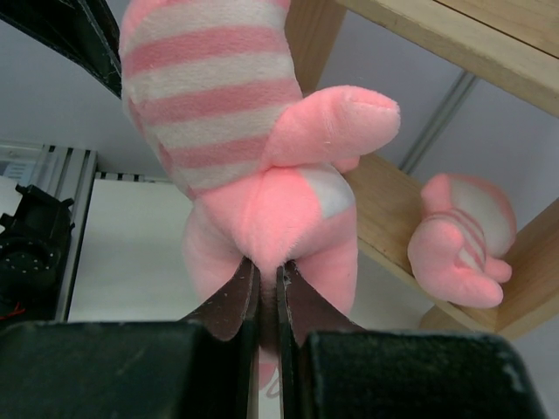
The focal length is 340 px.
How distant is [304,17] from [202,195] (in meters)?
0.34

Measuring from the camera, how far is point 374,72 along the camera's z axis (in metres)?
0.68

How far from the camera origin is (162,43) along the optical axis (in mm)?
123

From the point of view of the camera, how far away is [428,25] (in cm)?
27.1

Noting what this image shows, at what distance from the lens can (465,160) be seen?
78.0 cm

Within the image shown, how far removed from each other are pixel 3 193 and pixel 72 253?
0.17 metres

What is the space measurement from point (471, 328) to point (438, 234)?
0.425 ft

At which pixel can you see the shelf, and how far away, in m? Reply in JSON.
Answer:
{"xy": [454, 35], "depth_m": 0.271}

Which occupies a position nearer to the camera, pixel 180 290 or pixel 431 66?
pixel 180 290

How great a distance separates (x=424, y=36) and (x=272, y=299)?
26.8 cm

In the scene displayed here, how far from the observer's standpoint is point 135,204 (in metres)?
0.61

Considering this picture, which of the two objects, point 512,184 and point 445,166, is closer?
point 512,184

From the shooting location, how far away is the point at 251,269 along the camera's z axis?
4.64 inches

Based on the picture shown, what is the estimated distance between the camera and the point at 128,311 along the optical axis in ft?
1.54

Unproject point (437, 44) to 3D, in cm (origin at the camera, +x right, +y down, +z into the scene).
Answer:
(12.4, -13.2, 26.7)

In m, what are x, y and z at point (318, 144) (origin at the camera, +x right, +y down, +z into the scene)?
(0.014, -0.025, 0.126)

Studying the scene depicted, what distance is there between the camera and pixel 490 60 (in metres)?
0.25

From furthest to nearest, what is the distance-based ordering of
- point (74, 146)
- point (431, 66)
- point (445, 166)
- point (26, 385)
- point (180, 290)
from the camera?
point (445, 166) > point (431, 66) > point (74, 146) > point (180, 290) > point (26, 385)
